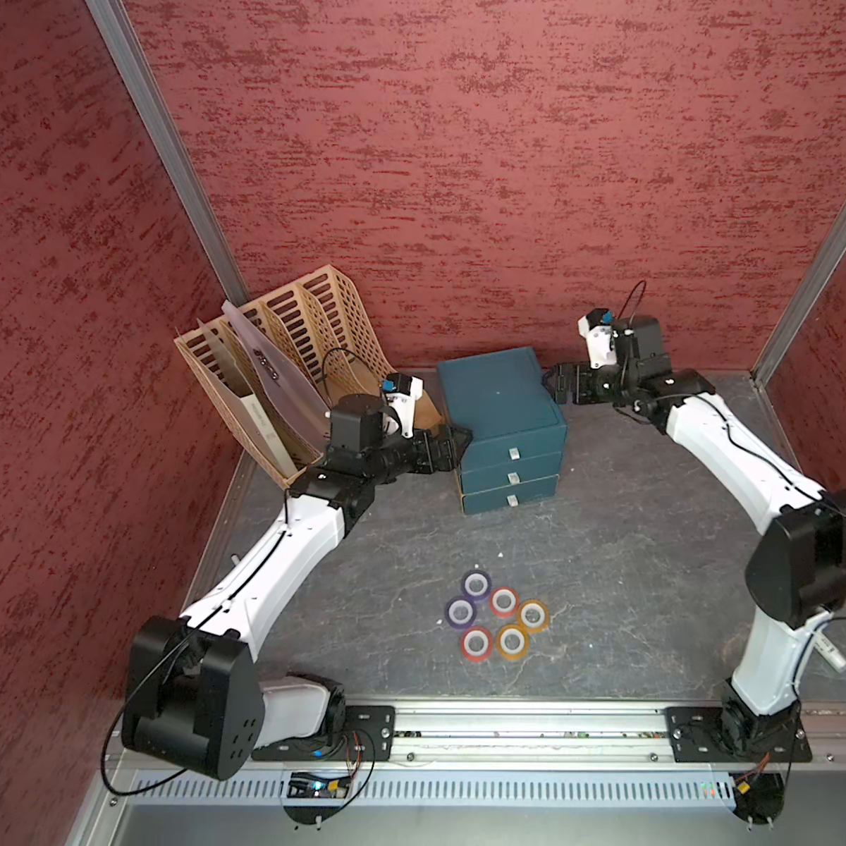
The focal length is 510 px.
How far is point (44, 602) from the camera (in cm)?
63.8
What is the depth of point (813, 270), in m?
1.03
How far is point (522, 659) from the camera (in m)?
0.83
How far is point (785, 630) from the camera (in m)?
0.54
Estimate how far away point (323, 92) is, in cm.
80.0
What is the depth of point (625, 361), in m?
0.70
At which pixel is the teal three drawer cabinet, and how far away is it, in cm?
(512, 456), 85.0 cm
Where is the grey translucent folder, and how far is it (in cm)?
(306, 410), 114.8 cm
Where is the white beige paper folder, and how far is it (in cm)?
(242, 388), 78.6 cm
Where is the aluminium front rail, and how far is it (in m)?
(493, 738), 0.768 m
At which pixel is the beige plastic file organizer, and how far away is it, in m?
(276, 373), 1.071 m
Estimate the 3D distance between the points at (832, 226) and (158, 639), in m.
1.20
